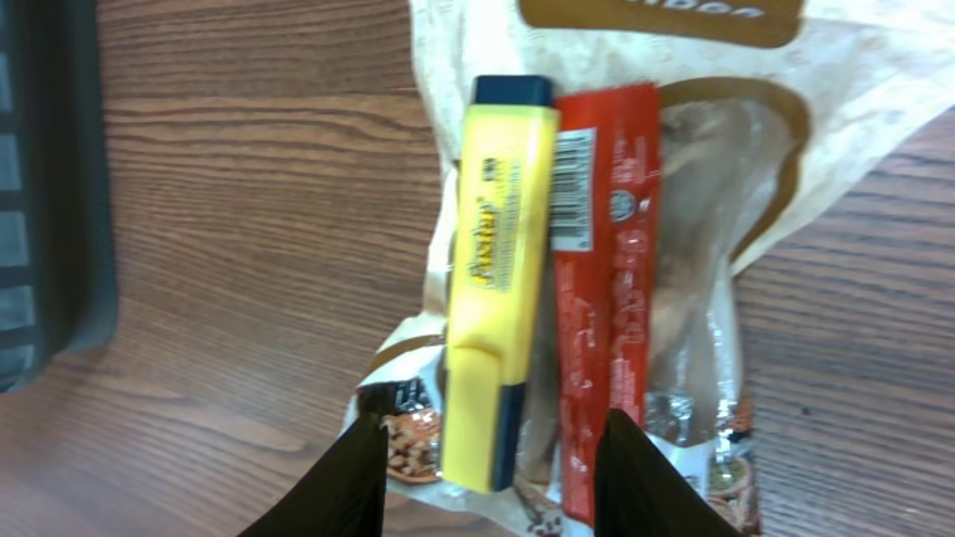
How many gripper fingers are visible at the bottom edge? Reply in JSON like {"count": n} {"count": 2}
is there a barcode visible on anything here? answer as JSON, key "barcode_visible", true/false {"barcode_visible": true}
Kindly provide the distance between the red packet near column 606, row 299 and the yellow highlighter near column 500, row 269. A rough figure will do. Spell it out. three centimetres
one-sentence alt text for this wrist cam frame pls A gripper reaches over a crumpled, partly clear bag on a wood-grain surface, with some slim items lying on top of it.
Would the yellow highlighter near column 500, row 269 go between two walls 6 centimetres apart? yep
